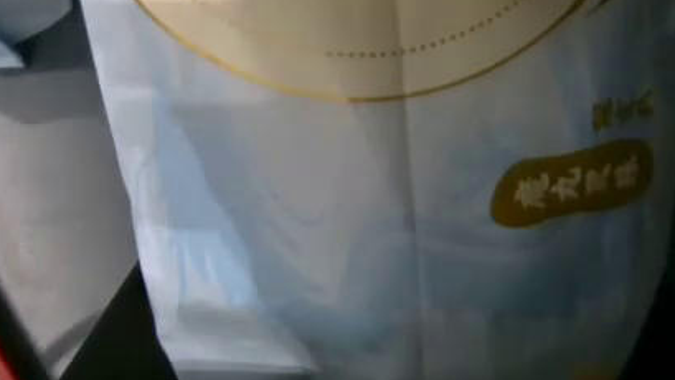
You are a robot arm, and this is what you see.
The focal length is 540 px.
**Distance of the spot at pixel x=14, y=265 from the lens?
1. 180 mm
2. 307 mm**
1

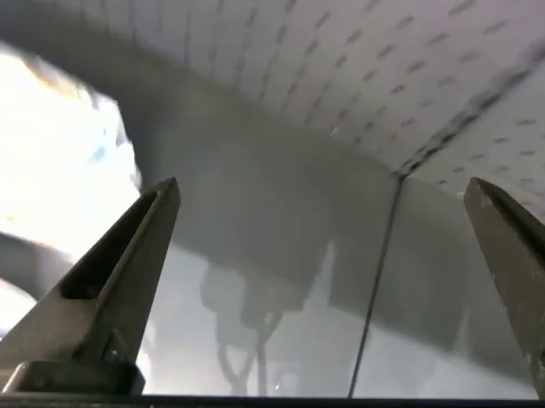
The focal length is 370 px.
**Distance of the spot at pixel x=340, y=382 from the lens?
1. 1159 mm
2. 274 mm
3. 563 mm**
2

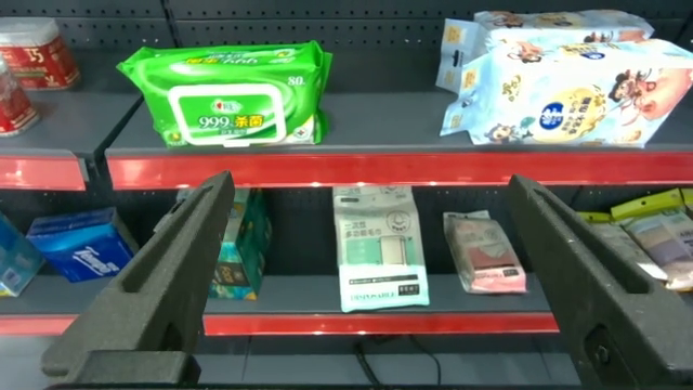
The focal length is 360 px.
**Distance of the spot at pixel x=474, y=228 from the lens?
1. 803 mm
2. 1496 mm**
1

